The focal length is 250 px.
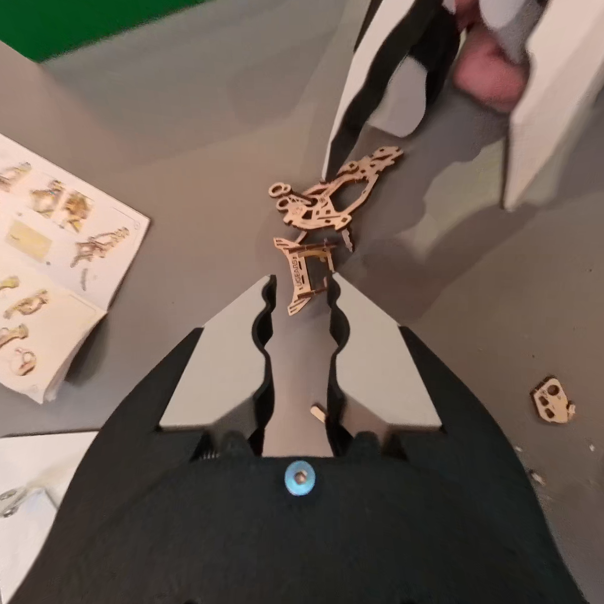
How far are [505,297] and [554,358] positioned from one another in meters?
0.056

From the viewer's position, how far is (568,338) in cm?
18.2

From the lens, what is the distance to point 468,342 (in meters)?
0.190

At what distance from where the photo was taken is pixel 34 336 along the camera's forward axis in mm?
206

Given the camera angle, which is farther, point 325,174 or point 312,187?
point 312,187

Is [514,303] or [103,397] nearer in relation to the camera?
[514,303]

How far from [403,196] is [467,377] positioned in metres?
0.144

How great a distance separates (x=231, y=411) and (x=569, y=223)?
250mm

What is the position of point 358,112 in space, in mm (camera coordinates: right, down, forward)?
(31, -106, 142)

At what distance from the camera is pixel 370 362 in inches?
3.11

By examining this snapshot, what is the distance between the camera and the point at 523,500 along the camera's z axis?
0.049m

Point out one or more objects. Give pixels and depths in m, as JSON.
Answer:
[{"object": "grey table", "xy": [196, 147], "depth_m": 0.205}, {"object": "open instruction booklet", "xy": [65, 261], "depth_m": 0.216}, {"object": "small boxy wooden sub-assembly", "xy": [305, 278], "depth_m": 0.180}, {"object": "short stick", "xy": [318, 413], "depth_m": 0.199}]

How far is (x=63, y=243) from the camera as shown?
0.709 ft

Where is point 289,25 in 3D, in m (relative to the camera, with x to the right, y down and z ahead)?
(-0.009, -0.211, 0.193)

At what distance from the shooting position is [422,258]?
0.190 metres

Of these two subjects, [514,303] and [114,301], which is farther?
[114,301]

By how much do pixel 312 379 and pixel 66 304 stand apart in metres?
0.215

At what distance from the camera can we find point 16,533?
0.757 ft
